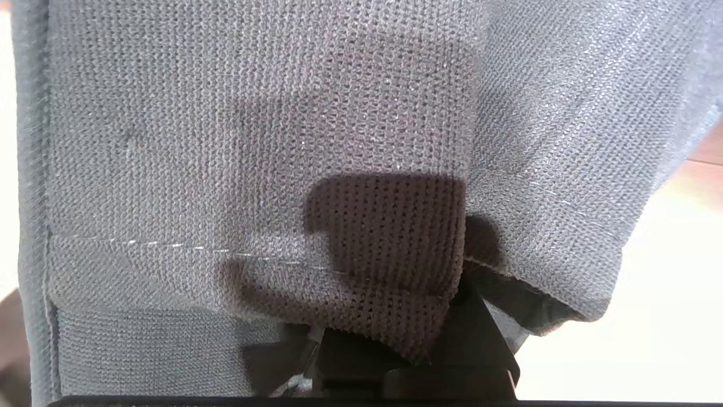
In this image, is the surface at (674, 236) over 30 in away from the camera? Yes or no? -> no
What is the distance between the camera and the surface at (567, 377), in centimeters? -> approx. 48.8 cm
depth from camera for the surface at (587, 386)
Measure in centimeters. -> approx. 48.3 cm
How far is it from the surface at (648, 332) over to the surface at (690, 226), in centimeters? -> approx. 14.7 cm
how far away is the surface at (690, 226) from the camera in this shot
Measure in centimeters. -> approx. 46.1 cm
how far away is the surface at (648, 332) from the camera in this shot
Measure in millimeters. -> approx. 469 mm
